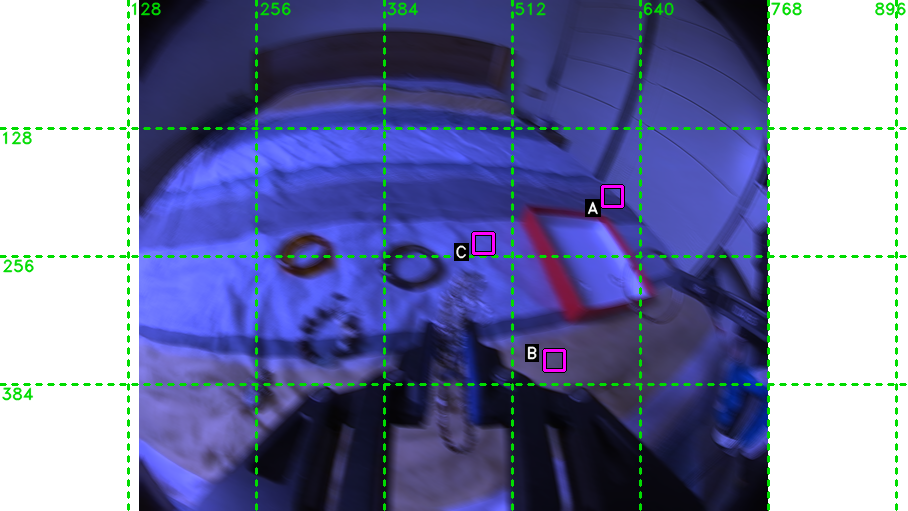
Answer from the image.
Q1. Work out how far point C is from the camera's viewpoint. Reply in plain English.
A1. The distance from the camera to point C comes out to 366 millimetres.

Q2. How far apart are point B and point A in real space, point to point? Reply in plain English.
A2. As the crow flies, point B to point A is 654 millimetres.

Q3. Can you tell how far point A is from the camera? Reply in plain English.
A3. The estimated depth of point A from the camera is 638 millimetres.

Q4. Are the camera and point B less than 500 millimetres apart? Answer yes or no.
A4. Yes.

